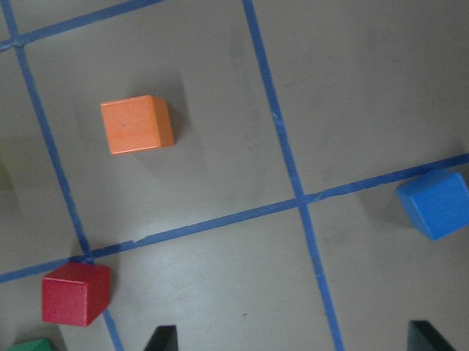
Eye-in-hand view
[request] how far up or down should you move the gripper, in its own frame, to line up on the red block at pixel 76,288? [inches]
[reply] Go 2.4 in down.
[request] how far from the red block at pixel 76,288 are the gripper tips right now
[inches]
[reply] Around 11.6 in, I'd say.
